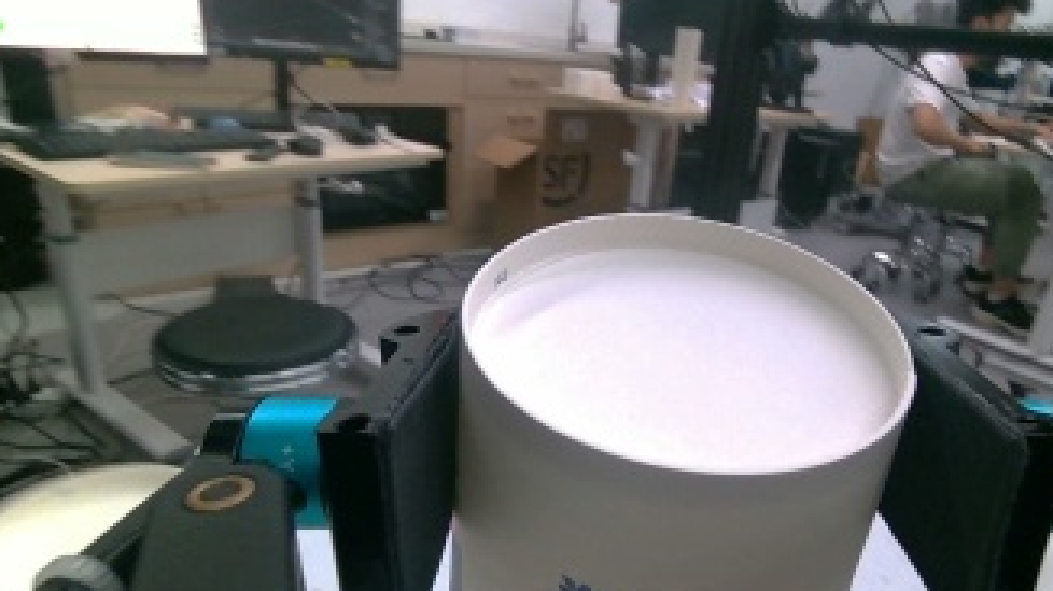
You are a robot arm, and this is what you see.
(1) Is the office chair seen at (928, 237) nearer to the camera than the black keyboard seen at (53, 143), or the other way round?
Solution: The black keyboard
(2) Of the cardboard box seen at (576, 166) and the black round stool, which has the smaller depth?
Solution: The black round stool
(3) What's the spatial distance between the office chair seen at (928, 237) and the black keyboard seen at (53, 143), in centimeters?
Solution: About 364.1cm
